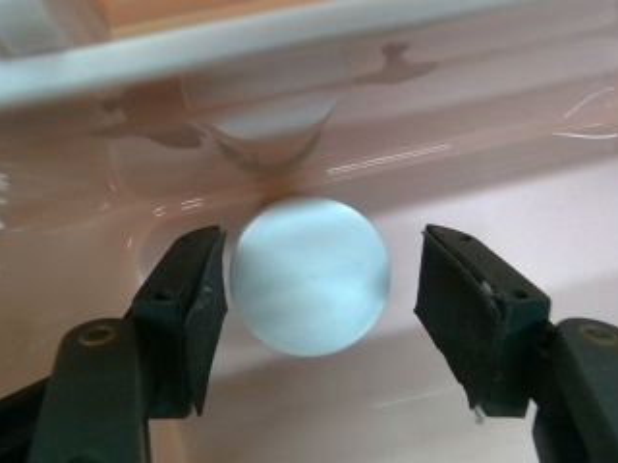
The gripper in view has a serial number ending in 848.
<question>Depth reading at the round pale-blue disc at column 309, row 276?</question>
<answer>11.1 cm</answer>
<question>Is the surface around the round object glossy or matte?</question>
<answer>It is glossy, with shiny highlights and reflections.</answer>
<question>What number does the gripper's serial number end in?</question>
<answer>The gripper's serial number ends in 848.</answer>
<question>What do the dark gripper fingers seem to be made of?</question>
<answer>They seem to be made of black plastic or rubber.</answer>
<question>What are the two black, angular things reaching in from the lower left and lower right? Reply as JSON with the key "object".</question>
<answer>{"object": "gripper fingers"}</answer>
